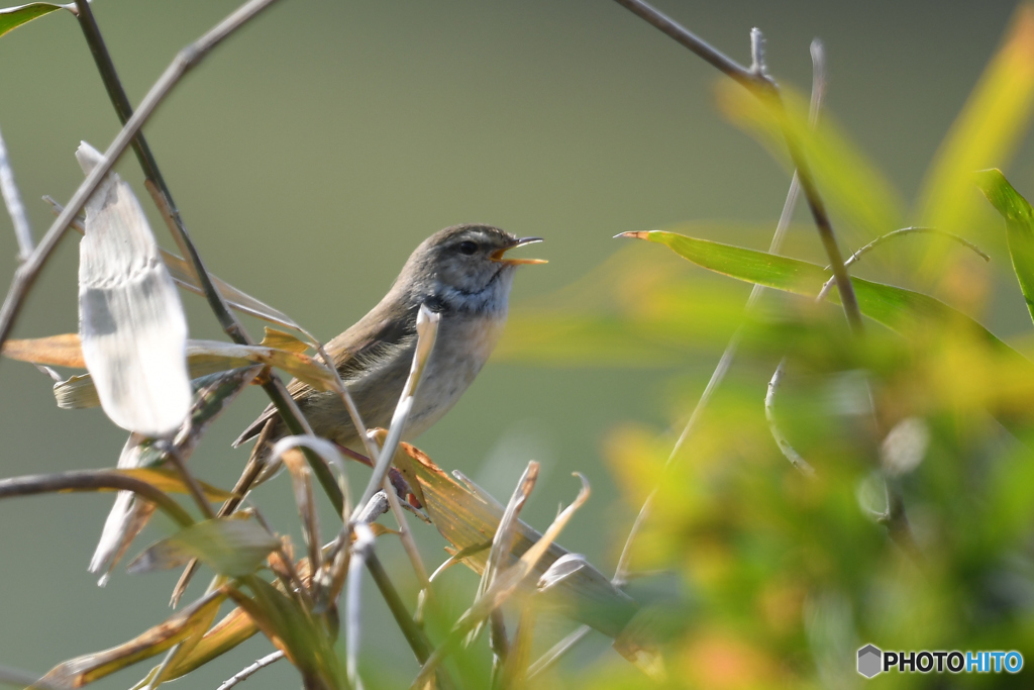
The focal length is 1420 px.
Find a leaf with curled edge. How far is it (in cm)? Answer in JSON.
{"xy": [129, 313], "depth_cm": 34.0}
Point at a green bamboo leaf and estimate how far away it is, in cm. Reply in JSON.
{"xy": [814, 277], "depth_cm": 33.0}
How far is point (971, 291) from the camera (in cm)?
28.1
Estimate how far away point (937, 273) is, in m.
0.284
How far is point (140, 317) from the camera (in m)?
0.337
